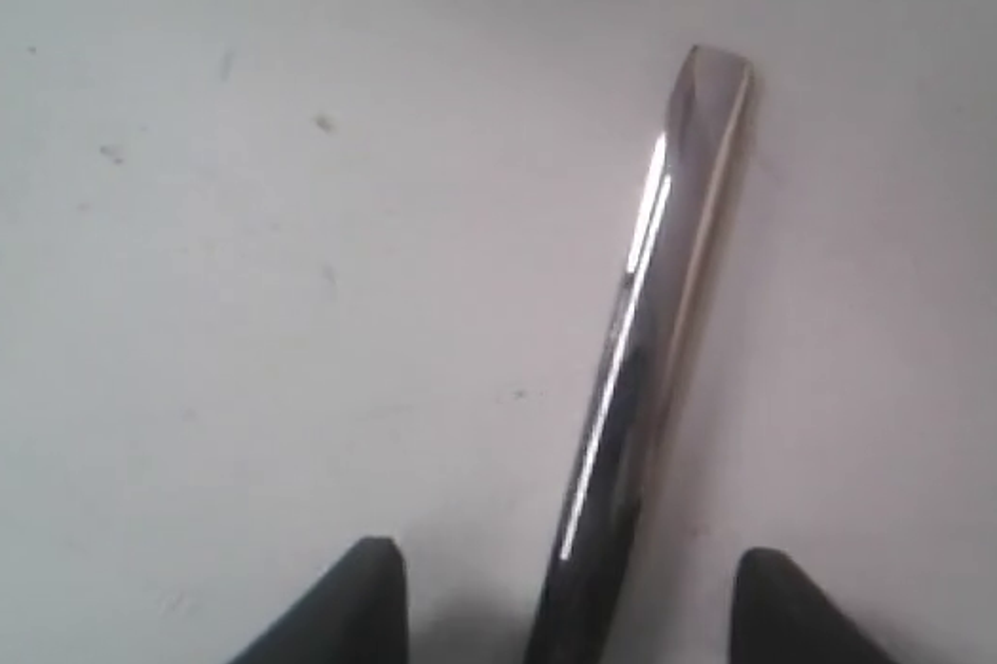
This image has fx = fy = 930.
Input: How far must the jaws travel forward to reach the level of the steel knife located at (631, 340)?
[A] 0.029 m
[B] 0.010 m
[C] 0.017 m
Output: [A] 0.029 m
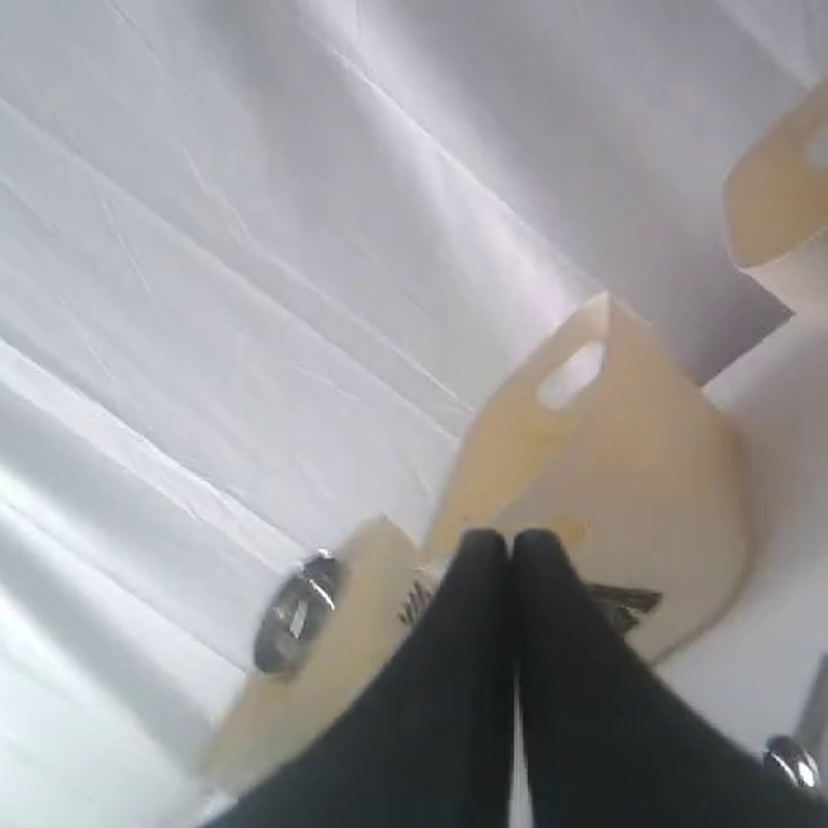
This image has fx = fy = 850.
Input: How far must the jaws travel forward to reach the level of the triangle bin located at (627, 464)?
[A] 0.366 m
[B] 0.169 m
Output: [A] 0.366 m
